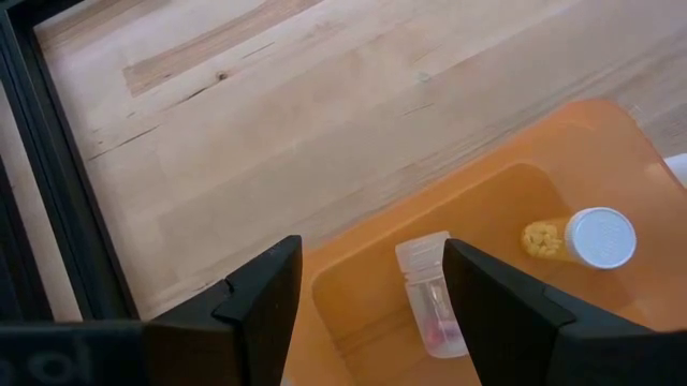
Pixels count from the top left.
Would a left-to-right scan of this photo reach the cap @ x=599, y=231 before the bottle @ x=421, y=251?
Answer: no
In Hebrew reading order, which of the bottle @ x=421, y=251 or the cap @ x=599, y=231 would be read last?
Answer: the bottle
